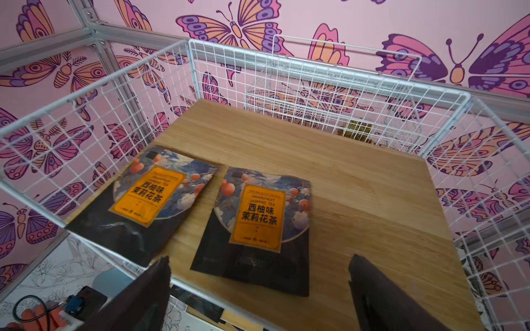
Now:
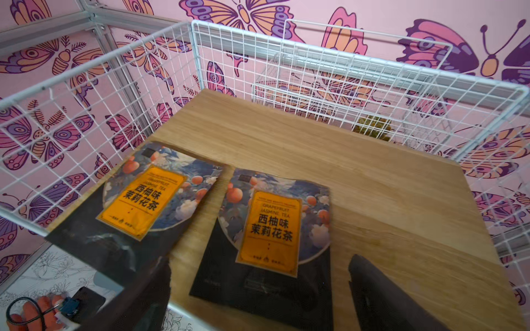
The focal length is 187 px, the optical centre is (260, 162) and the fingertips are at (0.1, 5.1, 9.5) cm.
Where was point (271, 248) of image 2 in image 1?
[258, 230]
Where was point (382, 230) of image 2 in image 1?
[354, 215]
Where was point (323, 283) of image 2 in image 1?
[302, 257]
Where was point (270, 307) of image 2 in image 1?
[257, 276]
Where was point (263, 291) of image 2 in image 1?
[252, 264]
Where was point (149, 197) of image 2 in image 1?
[154, 192]
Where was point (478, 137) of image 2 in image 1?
[437, 136]
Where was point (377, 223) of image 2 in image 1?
[350, 209]
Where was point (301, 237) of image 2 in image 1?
[284, 221]
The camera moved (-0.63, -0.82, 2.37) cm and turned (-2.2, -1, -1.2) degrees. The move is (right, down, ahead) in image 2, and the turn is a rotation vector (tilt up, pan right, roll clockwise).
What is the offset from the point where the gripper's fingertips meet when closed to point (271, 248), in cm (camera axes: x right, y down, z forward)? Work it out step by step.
Same point in image 1: (258, 230)
Lens distortion: small
Corrected for the turn = (258, 230) rotated by (2.2, 1, 1.2) degrees = (260, 222)
Disparity in y = 222 - 248 = -26 px
Pixels from centre = 222 - 162 = 60 px
Depth = (focal length * move down - pixels from centre * move ahead) / disparity = (187 * (-0.82) - 60 * 2.37) / (-26) = (-153.34 - 142.2) / (-26) = -295.54 / (-26) = 11.4 cm
Right of the camera ~ 0.7 cm
Down from the camera ~ 4.9 cm
Offset = (right, down, depth) - fingertips = (0.7, 4.9, 11.4) - (0.1, 5.1, 9.5) = (0.6, -0.2, 1.9) cm
Between the fingers? no
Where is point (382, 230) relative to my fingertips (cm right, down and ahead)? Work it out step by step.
Same point in image 1: (354, 215)
Lens distortion: small
Corrected for the turn = (354, 215) rotated by (2.2, 1, 1.2) degrees = (356, 210)
Disparity in x = 356 - 382 = -26 px
Pixels from centre = 356 - 260 = 96 px
Depth = (focal length * move right - pixels from centre * move ahead) / disparity = (187 * (-0.63) - 96 * 2.37) / (-26) = (-117.81 - 227.52) / (-26) = -345.33 / (-26) = 13.3 cm
Right of the camera ~ 8.7 cm
Down from the camera ~ 4.5 cm
Offset = (right, down, depth) - fingertips = (8.7, 4.5, 13.3) - (0.1, 5.1, 9.5) = (8.6, -0.6, 3.8) cm
Between the fingers? no
